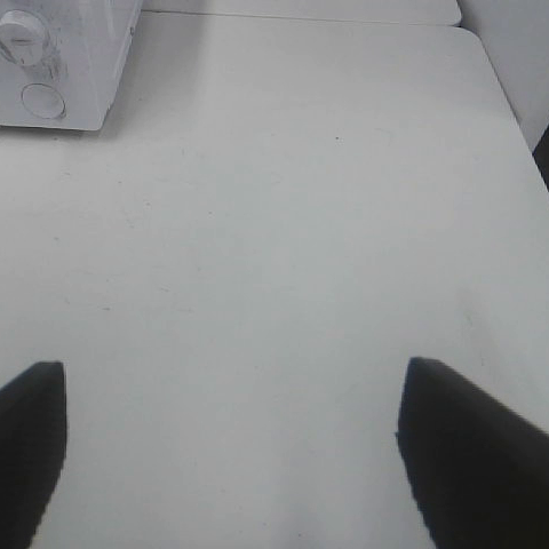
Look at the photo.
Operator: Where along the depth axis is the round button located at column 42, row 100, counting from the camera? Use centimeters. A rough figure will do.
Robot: About 49 cm from the camera.
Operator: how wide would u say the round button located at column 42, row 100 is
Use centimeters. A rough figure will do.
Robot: It measures about 4 cm.
